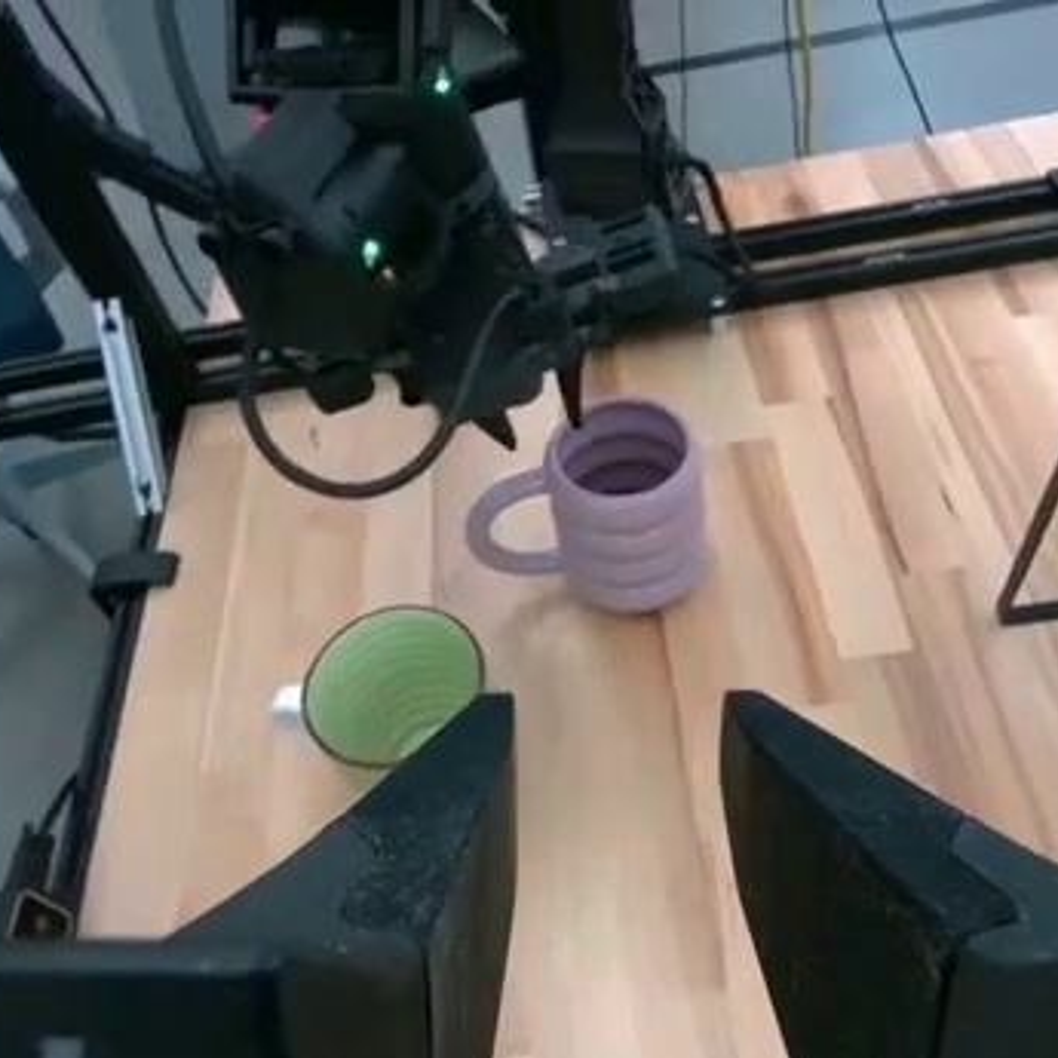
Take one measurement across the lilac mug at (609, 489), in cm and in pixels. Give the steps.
Real span ≈ 11.8 cm
Endpoints: (571, 591), (645, 399)
Span in the image = sqrt((645 - 571)^2 + (591 - 399)^2) = 206 px
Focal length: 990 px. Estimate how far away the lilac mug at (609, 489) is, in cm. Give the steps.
Distance from the camera = focal length * real span / span in the image = 990 * 11.8 / 206 = 56.7 cm
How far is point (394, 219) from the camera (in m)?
0.36
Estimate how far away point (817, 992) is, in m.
0.08
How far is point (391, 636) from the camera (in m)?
0.49
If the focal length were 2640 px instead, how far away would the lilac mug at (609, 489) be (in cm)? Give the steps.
Distance from the camera = focal length * real span / span in the image = 2640 * 11.8 / 206 = 151.2 cm
